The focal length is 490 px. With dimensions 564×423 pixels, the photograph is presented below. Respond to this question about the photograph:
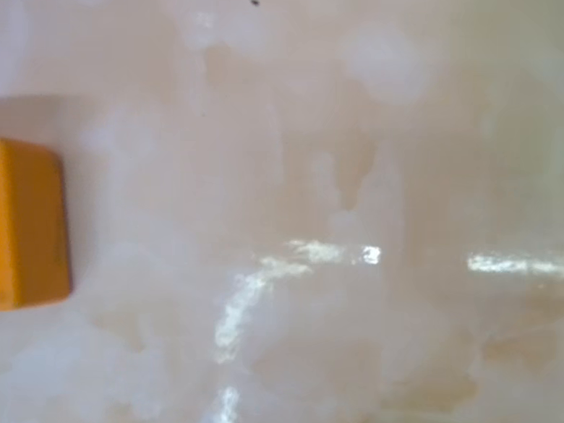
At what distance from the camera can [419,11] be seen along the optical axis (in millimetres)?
98

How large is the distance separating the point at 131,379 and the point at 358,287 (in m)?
0.051

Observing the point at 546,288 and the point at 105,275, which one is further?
the point at 105,275

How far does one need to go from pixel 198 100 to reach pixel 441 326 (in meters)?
0.065

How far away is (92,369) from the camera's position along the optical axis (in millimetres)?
111

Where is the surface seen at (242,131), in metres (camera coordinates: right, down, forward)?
(-0.006, -0.014, 0.105)

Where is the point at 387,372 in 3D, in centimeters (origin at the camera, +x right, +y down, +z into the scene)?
(2.2, 3.1, 9.5)

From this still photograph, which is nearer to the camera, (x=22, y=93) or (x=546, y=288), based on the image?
(x=546, y=288)

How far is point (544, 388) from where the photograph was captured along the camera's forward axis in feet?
0.285

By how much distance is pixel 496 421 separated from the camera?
0.292ft

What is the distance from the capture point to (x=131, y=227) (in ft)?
0.360

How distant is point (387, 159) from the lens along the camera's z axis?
0.097 m

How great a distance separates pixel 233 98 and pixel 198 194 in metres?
0.019

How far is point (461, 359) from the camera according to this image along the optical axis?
0.300ft

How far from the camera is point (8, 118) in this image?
117 millimetres

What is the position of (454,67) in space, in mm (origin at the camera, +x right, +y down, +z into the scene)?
(35, -27, 95)

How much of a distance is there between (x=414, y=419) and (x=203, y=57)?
8.1cm

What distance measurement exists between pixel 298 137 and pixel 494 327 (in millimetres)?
54

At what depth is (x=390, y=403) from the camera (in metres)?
0.095

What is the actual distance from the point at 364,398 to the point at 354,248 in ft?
0.096
